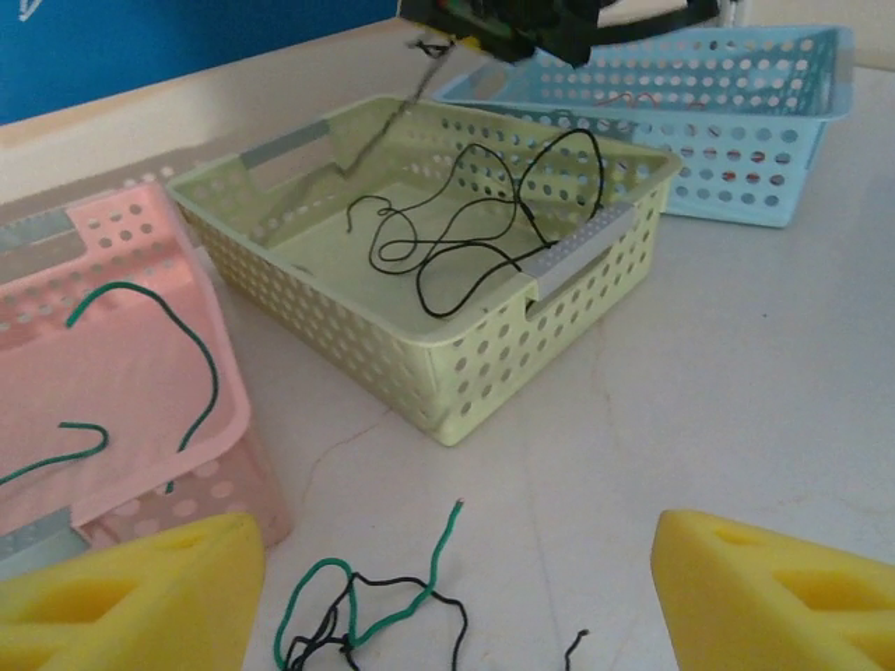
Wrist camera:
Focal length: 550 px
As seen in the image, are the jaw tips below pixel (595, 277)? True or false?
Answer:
true
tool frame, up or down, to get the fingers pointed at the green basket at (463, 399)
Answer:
down
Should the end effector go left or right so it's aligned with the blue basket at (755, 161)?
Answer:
right
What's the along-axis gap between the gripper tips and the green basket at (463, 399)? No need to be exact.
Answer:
roughly 16 centimetres
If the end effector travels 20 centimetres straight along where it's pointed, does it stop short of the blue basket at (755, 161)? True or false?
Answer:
true
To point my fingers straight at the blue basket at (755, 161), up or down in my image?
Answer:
up
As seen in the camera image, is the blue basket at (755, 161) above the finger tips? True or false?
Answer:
true
